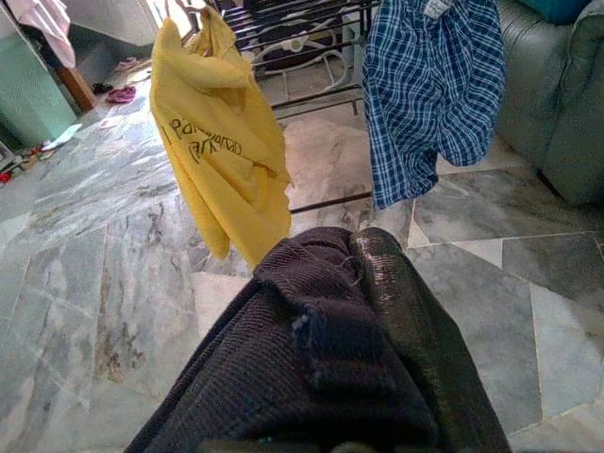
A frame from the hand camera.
> Estimate how far from the lens the dark garment at 321,359 is.
The dark garment at 321,359 has a depth from the camera of 0.077 meters.
> What distance separates the point at 413,276 from the camera?
From the viewpoint of this photo, the point at 413,276 is 0.079 meters away.
> What's the camera depth reading for the point at 302,431?
The z-distance from the camera to the point at 302,431 is 0.070 meters.
> In this picture, how far from the camera is the point at 176,146?
The point at 176,146 lies at roughly 0.591 meters from the camera.
> From the dark garment at 321,359, how far is the point at 302,431?
distance from the dark garment at 321,359 to the point at 302,431 is roughly 0.014 meters
> camera to the point at 477,235 longer than camera to the point at 239,416? True or false?
True.
> What is the depth value of the point at 547,88?
Judging by eye, the point at 547,88 is 0.910 meters from the camera.
